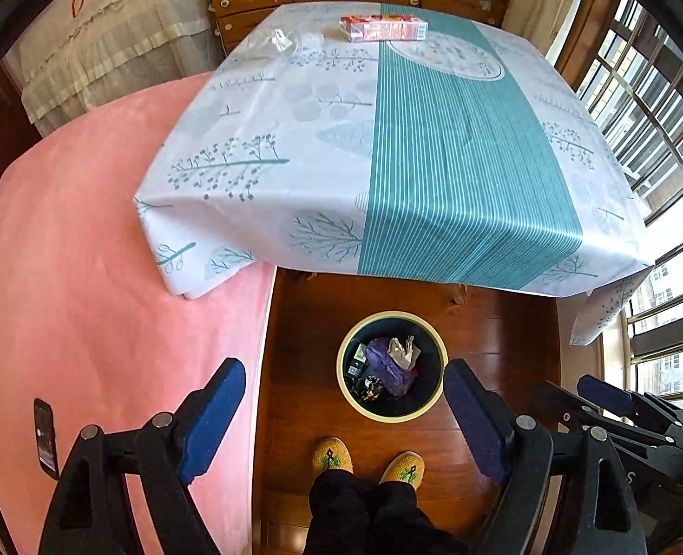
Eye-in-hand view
[request] Of the two, point (x=288, y=388) and point (x=305, y=72), which one is farther back? Answer in a sentence.
[reply] That's point (x=288, y=388).
[request] How far is point (x=314, y=445) from where the picture was taken? Answer in a sentence.
[reply] That's 72.3 centimetres.
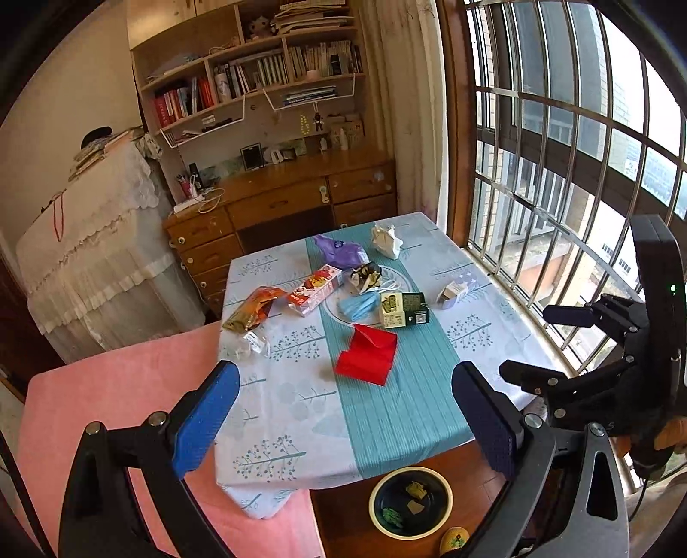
[request] Of the two, point (x=519, y=164) and point (x=529, y=289), which one is farther back? Answer in a sentence.
[reply] That's point (x=529, y=289).
[request] How far is point (x=246, y=101) from where the picture was taken? Answer in a sentence.
[reply] That's 117.5 centimetres.
